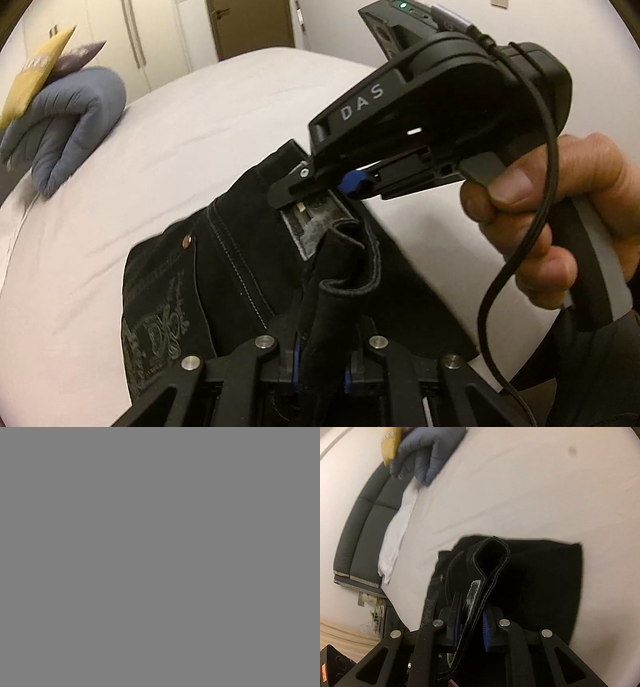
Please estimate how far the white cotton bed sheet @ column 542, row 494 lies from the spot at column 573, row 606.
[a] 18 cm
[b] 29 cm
a
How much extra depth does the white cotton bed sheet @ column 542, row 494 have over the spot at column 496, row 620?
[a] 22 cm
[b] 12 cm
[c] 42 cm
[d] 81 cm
b
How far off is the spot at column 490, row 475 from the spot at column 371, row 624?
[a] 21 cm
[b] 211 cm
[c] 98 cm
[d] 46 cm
b
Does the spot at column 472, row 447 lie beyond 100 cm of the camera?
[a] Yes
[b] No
b
